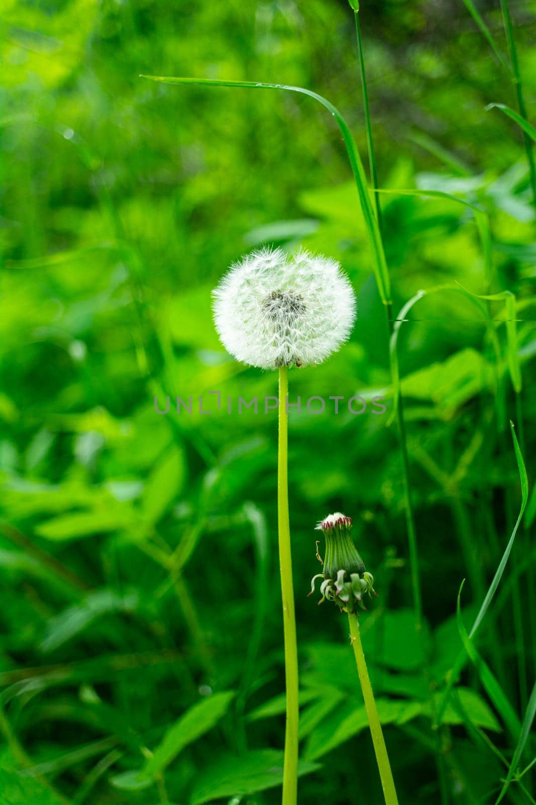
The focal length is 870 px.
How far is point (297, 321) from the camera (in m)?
0.271
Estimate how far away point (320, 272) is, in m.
0.289
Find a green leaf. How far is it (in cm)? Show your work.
Pixel: (495, 579)
Edges: (440, 716), (513, 424)
Span in pixels = √((513 − 440)² + (716 − 424)²) = 301 px
Real span ≈ 9.0 cm
Depth = focal length × real span ÷ span in pixels = 870 × 9.0 ÷ 301 = 26.0 cm
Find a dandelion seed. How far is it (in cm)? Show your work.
Pixel: (284, 308)
Edges: (215, 313), (355, 304)
Span in pixels = √((355 − 215)² + (313 − 304)²) = 140 px
Real span ≈ 4.6 cm
Depth = focal length × real span ÷ span in pixels = 870 × 4.6 ÷ 140 = 28.6 cm
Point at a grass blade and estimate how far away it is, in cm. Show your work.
Pixel: (353, 159)
Edges: (142, 75), (389, 302)
Span in pixels = √((389 − 142)² + (302 − 75)²) = 335 px
Real span ≈ 10.4 cm
Depth = focal length × real span ÷ span in pixels = 870 × 10.4 ÷ 335 = 27.0 cm
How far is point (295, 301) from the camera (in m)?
0.280
